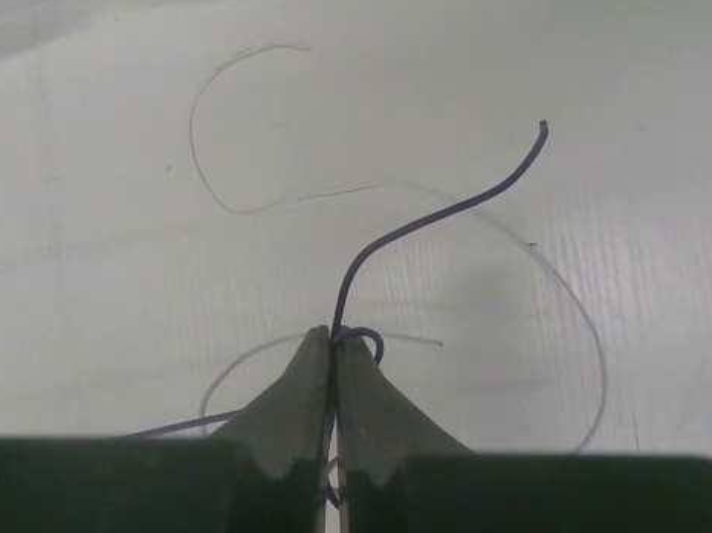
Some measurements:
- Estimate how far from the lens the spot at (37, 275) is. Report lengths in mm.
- Approximately 377mm.
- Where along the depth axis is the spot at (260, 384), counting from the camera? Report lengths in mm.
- Somewhere near 342mm.
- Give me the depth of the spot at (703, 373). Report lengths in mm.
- About 291mm.
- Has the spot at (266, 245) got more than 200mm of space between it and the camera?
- Yep
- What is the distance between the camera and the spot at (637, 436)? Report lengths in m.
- Somewhere near 0.297m.
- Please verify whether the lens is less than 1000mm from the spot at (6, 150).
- Yep
